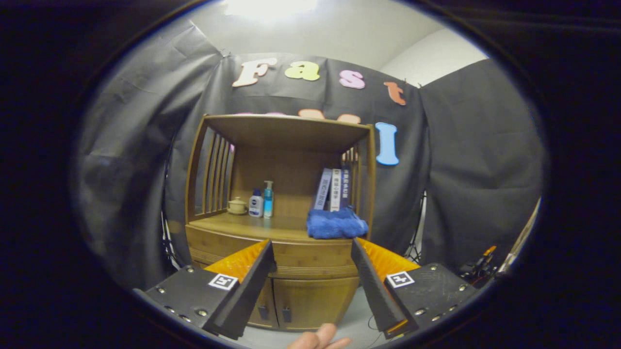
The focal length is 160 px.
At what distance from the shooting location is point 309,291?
0.400 metres

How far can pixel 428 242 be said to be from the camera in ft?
3.351

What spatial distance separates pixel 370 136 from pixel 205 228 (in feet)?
2.084

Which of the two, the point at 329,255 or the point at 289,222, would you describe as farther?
the point at 289,222

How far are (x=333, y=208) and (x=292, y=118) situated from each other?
0.431 meters

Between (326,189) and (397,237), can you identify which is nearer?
(326,189)

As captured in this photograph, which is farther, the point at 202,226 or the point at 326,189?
the point at 326,189

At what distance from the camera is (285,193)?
807mm

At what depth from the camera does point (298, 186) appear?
0.816 m

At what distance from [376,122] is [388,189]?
0.521 m

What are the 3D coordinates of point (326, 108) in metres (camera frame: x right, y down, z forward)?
(0.065, -0.499, 0.866)

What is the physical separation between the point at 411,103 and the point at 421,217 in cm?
115.9

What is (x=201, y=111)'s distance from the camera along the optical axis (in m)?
0.697

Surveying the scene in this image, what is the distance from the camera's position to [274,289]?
0.385 m

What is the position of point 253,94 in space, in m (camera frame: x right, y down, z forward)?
(-0.376, -0.608, 0.781)

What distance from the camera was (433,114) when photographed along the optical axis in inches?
39.20

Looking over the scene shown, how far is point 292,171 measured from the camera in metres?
0.818

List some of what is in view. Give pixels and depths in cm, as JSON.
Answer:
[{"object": "square black-and-white marker", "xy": [222, 281], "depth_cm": 5.9}]
